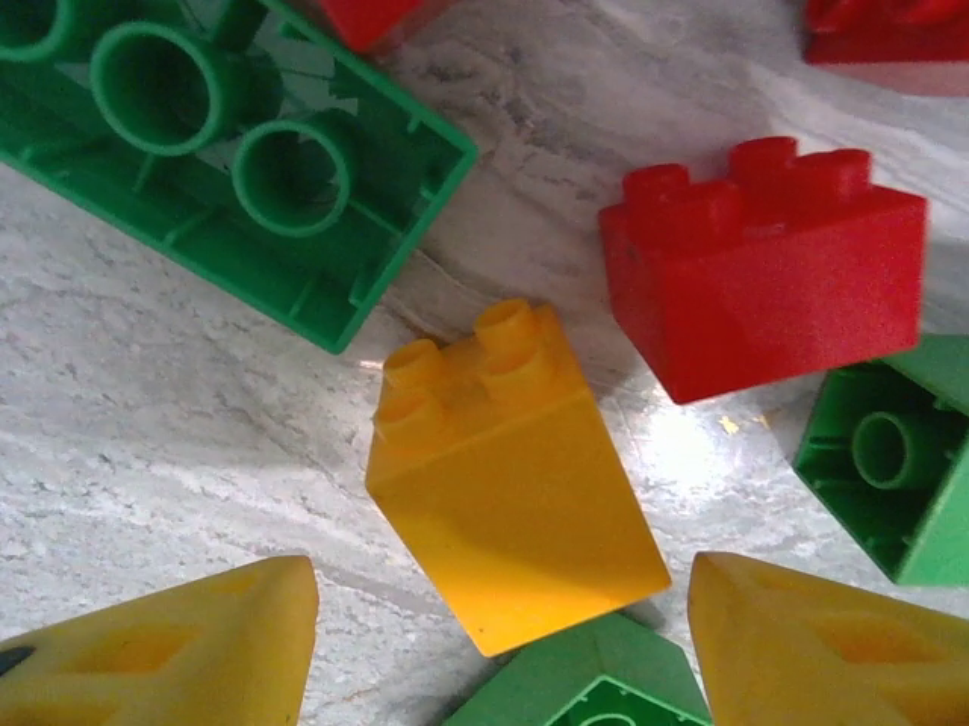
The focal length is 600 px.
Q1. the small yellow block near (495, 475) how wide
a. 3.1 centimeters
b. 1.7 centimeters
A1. a. 3.1 centimeters

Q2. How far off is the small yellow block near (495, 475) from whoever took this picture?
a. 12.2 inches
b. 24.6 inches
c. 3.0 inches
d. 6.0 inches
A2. c. 3.0 inches

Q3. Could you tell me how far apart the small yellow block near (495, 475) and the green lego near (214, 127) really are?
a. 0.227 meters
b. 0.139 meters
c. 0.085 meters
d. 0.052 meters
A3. d. 0.052 meters

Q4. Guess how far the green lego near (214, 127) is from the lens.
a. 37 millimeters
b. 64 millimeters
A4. b. 64 millimeters

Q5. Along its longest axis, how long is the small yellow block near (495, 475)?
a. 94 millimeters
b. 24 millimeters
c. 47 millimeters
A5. c. 47 millimeters

